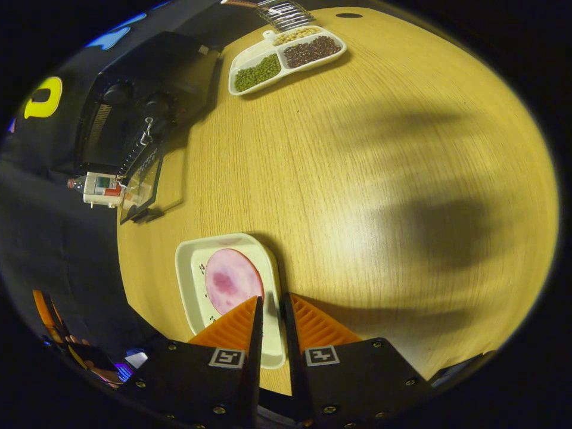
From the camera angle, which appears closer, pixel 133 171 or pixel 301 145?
pixel 301 145

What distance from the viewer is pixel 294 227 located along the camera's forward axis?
146 mm

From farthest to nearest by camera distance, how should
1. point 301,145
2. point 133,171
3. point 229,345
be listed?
point 133,171
point 301,145
point 229,345

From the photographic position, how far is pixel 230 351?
0.061 meters

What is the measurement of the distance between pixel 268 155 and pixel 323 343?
0.542ft

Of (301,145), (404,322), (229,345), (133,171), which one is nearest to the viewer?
(229,345)

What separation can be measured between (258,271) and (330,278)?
6.2 cm

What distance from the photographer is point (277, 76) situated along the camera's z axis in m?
0.146

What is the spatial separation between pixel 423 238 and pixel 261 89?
224 millimetres

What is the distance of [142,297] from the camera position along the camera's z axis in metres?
0.378

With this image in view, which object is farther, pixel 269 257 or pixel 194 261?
pixel 194 261

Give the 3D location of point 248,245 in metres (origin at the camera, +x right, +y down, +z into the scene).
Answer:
(-0.033, 0.030, 0.163)

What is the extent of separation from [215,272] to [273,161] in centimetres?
13.6

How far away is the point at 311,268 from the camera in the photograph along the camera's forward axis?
136 mm

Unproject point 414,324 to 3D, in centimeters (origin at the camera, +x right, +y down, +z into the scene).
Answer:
(9.2, 8.5, 8.9)

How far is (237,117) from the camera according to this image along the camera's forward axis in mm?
194

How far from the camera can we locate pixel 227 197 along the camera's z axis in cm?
18.8

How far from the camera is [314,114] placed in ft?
0.467

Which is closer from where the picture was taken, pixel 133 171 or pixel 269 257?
pixel 269 257

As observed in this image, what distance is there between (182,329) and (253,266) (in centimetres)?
25.1

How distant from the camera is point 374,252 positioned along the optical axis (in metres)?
0.113

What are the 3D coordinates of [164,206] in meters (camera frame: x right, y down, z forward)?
(-0.206, -0.017, 0.277)

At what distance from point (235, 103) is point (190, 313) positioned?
307 millimetres
